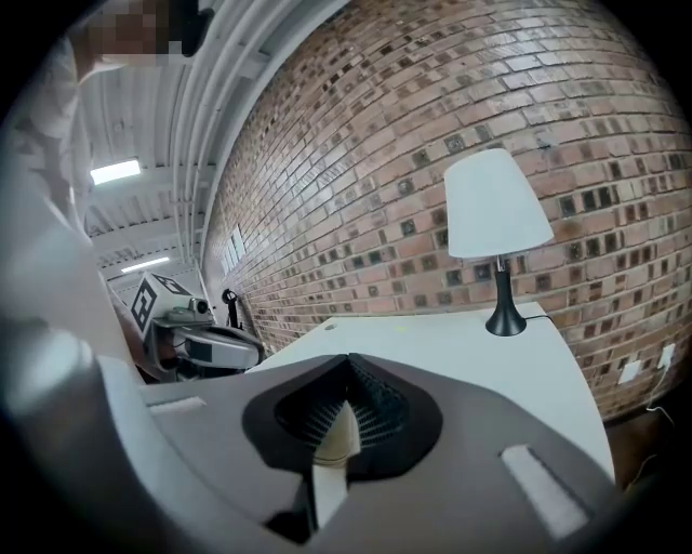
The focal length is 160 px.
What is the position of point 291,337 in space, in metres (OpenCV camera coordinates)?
(-0.431, 0.477, 1.178)

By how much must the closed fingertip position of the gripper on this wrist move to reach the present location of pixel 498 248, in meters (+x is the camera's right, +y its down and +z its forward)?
(0.253, -0.097, 0.100)

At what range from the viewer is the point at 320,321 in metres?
0.880

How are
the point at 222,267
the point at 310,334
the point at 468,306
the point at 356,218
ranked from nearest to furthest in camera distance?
the point at 468,306
the point at 356,218
the point at 310,334
the point at 222,267

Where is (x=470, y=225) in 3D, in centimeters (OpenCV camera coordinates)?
(21.9, -8.8, 24.3)

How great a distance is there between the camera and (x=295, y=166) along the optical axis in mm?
696

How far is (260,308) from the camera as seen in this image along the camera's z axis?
1.447 metres

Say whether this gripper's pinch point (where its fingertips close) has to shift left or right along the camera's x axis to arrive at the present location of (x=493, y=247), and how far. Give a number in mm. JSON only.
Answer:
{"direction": "right", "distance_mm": 247}

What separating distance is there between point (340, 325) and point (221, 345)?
56.4cm

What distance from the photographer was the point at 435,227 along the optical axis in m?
0.428

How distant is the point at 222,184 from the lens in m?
1.488

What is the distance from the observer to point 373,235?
0.557 m

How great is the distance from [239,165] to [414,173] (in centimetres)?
146.3

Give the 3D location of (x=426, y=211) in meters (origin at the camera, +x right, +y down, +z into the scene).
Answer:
(0.230, -0.185, 0.430)

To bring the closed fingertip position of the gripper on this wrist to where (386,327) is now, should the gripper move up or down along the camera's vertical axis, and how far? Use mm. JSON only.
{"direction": "down", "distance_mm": 121}

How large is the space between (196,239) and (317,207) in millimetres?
4606

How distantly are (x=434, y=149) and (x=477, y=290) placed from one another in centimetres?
41.9

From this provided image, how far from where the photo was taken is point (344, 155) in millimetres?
533

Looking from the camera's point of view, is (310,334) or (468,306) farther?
(310,334)

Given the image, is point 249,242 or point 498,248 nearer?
point 498,248

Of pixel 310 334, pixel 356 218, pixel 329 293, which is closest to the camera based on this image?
pixel 356 218

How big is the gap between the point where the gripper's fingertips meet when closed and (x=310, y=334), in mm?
604

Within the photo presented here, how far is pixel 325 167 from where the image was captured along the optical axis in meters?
0.596

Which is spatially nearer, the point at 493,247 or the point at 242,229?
the point at 493,247

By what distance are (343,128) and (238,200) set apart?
120.6 centimetres

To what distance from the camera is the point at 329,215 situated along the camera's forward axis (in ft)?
2.147

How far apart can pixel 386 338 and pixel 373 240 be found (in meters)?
0.326
